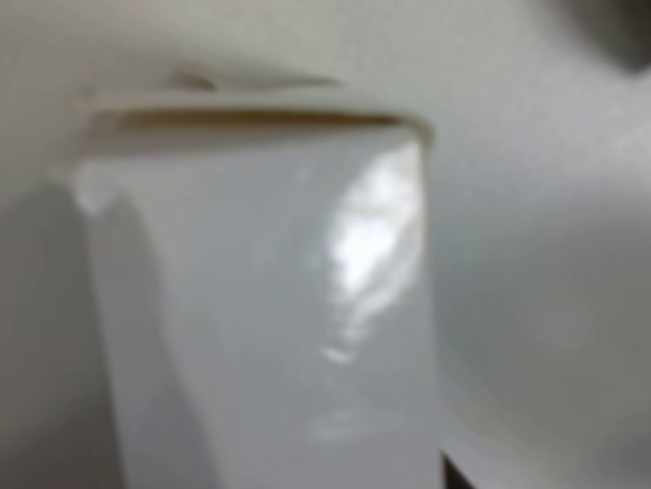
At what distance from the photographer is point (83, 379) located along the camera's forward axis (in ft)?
0.457

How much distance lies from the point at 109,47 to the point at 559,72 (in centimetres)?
7.5

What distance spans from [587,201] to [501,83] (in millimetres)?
27

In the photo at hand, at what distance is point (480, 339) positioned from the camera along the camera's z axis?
0.496 feet

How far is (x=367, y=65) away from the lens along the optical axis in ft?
0.448

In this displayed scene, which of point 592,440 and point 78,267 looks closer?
point 78,267

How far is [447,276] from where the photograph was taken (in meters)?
0.147

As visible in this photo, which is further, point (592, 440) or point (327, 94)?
point (592, 440)

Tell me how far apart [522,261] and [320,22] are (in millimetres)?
55

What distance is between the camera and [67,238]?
0.134 meters

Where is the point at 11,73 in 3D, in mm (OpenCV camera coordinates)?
(-47, -26, 127)

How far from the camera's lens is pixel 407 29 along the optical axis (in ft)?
0.448

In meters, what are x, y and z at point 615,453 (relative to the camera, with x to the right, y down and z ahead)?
(0.056, 0.040, 0.161)

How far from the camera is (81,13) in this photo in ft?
0.416

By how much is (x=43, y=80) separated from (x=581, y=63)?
0.088 metres

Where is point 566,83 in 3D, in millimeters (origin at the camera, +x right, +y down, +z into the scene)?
(42, -28, 143)

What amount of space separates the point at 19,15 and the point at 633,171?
0.106 meters

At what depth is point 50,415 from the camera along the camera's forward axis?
0.140 m

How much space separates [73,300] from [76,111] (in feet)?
0.099

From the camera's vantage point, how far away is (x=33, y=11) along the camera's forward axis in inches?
4.94
